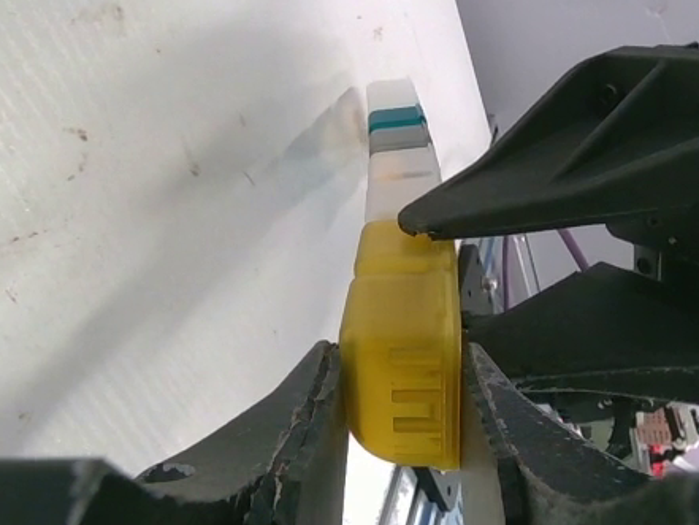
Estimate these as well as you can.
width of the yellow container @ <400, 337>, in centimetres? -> 2 centimetres
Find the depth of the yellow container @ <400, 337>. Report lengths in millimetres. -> 121 millimetres
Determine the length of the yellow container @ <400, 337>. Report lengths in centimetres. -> 6 centimetres
